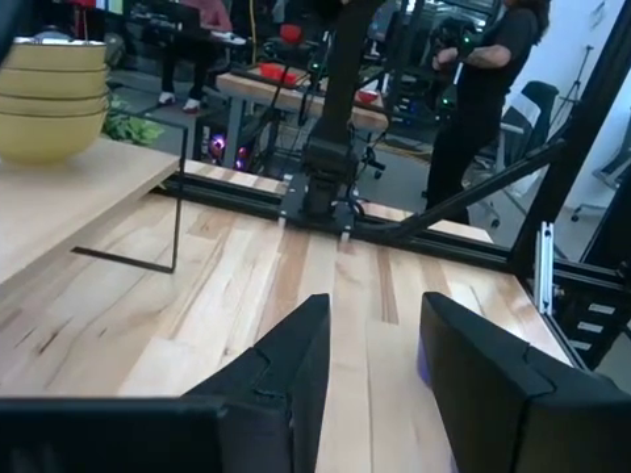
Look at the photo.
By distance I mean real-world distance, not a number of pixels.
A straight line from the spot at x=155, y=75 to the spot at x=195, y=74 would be 43 centimeters long.
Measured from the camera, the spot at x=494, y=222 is 335 centimeters away.
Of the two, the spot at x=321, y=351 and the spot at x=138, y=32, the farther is the spot at x=138, y=32.
